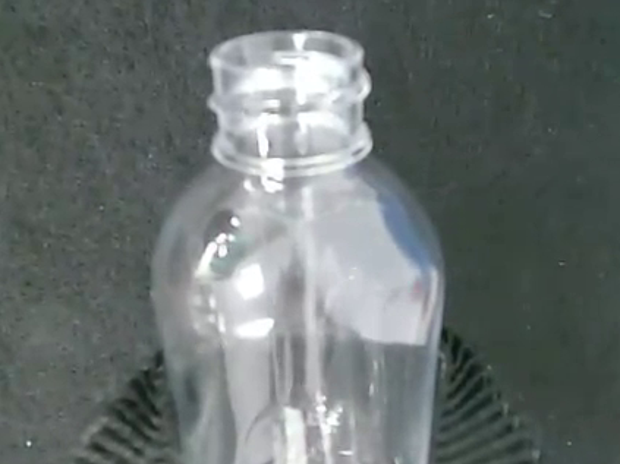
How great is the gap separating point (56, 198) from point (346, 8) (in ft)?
0.293

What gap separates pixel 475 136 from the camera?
0.591ft

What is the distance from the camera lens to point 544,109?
18.0cm

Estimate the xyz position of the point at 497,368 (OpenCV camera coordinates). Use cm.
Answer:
(5.4, 3.9, 18.8)

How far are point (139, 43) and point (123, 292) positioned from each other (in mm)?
64

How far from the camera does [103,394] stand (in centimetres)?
18.1

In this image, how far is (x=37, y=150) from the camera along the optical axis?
0.173 m

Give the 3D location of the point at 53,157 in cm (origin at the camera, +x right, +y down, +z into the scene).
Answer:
(-6.5, -1.9, 17.3)

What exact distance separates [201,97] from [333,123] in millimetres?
35

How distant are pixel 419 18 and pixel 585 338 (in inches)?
4.00

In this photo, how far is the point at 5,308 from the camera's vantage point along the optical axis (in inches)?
6.97

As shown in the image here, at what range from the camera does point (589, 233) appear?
0.607 feet

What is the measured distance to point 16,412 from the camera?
0.180 m

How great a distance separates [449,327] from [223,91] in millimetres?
89

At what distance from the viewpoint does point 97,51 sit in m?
0.171

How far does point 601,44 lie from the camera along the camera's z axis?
0.179 metres

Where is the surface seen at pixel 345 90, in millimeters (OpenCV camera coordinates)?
(9, -37, 174)
